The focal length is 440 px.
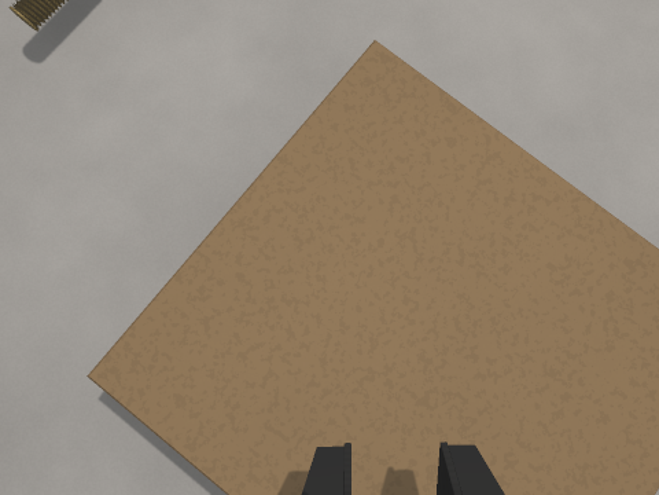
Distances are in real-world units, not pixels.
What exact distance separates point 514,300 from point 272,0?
0.461ft

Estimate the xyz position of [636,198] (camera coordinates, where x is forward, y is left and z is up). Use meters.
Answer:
(0.154, -0.113, 0.018)

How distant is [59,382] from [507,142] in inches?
6.52

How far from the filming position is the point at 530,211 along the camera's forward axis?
0.436ft

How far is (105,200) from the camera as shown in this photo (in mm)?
158

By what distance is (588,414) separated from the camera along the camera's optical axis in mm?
124

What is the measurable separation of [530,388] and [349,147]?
0.091m

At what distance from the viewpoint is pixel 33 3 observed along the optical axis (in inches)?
6.04

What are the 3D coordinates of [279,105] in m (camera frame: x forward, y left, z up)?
(0.162, 0.018, 0.052)

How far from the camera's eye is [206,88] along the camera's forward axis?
0.537ft

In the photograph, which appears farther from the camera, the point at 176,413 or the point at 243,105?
the point at 243,105

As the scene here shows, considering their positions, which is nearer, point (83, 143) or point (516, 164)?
point (516, 164)

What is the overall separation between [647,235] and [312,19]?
148mm

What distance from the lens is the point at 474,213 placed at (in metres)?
0.133

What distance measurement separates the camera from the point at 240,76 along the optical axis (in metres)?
0.164

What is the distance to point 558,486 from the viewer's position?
0.397ft

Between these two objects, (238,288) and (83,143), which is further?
(83,143)
